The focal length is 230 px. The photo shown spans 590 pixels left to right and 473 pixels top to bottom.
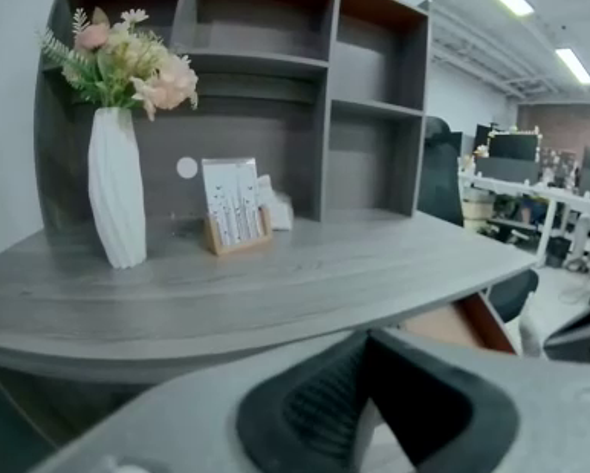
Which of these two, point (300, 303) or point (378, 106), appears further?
point (378, 106)

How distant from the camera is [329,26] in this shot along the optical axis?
38.1 centimetres

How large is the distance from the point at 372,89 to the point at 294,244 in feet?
1.577

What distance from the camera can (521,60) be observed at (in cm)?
178.8

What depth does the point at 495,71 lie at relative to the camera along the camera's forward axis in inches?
95.10

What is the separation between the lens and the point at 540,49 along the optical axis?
139.8cm

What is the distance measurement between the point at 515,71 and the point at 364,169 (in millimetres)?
4316

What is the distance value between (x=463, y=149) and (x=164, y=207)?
4.377m

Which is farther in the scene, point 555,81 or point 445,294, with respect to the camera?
point 555,81

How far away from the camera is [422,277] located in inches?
10.69

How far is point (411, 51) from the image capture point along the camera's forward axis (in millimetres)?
451

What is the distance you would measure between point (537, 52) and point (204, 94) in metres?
4.293

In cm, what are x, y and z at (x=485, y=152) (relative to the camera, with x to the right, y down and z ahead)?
(219.6, -99.5, 200.5)

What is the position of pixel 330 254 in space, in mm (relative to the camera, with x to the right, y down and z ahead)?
(54, 29, 353)

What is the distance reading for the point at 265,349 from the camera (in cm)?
19.2

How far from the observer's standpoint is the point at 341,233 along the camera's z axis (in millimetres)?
442

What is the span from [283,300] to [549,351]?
0.904ft

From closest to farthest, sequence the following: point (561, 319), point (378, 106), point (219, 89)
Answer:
point (378, 106)
point (219, 89)
point (561, 319)

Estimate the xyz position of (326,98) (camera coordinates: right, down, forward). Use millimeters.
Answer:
(52, -278, 419)

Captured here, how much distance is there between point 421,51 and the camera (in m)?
0.422

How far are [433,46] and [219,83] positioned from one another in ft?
12.263

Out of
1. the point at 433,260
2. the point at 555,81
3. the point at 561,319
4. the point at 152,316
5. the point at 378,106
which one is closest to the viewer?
the point at 152,316

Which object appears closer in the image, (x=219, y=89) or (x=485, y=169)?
(x=219, y=89)
